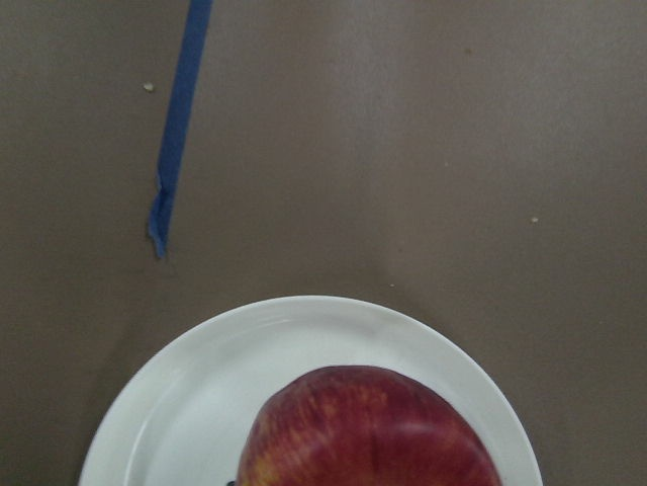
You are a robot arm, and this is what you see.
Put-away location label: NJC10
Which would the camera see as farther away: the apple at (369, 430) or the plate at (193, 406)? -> The plate
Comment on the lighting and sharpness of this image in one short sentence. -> The lighting is rather dim and the image is slightly soft and grainy, though the main objects are still clear.
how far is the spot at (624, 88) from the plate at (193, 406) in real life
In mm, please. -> About 242 mm
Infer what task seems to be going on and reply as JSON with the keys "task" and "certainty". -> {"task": "picking up an apple from a plate or placing it there", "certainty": "low"}
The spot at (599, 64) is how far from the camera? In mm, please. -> About 218 mm
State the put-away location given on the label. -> NJC10
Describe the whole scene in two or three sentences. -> A red apple with some yellowish streaks sits on a white plate at the bottom of the view, both cut off by the image edge. The plate rests on a brownish-grey surface with a few small crumbs scattered on it. A strip of blue tape runs down from the top edge on the left side.
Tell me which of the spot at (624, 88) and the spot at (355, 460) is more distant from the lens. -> The spot at (624, 88)
